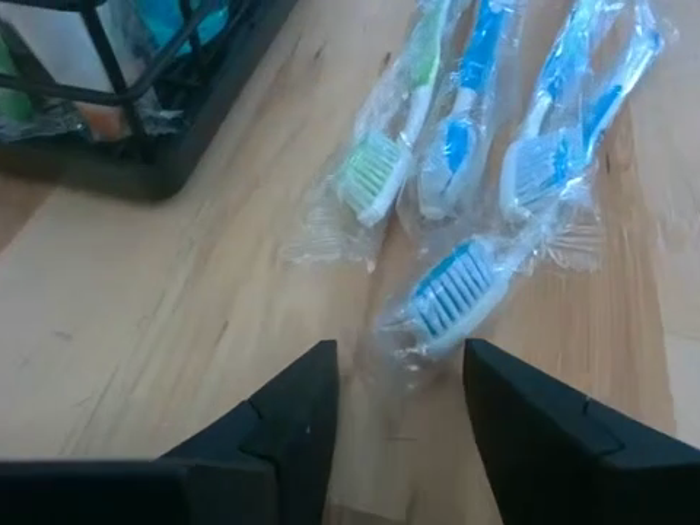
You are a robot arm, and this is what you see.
Looking through the wrist camera, the vertical separation between the gripper's forward line and the caddy @ [83, 110] is five centimetres up.
Horizontally, the caddy @ [83, 110] is offset from the gripper to the left.
The camera is separated from the caddy @ [83, 110] by twelve centimetres.
